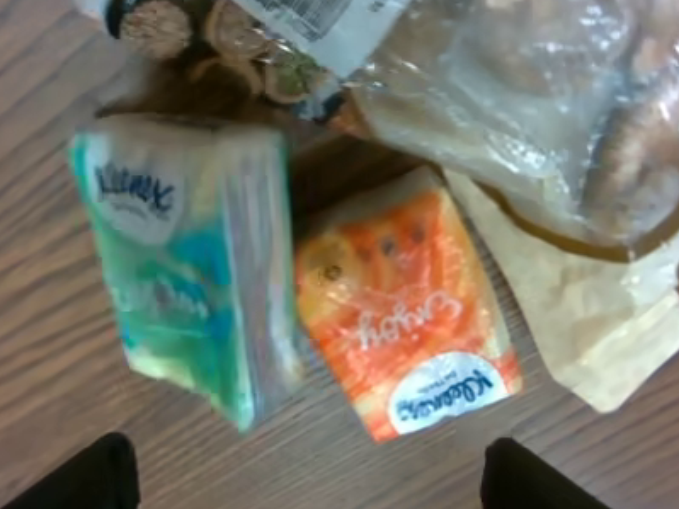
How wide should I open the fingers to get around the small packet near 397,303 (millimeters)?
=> 53mm
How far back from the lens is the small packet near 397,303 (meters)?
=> 0.157m
